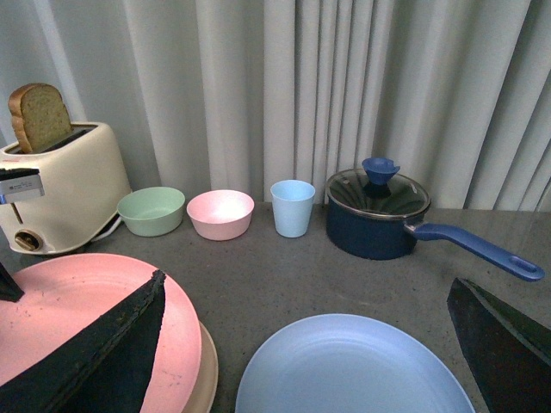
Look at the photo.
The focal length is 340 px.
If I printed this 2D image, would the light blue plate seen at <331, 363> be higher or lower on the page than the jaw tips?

lower

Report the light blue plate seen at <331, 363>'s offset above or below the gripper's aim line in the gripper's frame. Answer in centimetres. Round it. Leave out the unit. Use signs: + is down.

27

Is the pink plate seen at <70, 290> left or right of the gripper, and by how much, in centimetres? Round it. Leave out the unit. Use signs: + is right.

-24

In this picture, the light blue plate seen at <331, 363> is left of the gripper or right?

right

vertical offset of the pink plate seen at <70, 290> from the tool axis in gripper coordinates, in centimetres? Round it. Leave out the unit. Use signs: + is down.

20

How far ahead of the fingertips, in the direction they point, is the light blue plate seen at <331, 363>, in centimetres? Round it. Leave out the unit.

17

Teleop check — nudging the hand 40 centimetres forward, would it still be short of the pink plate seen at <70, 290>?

no

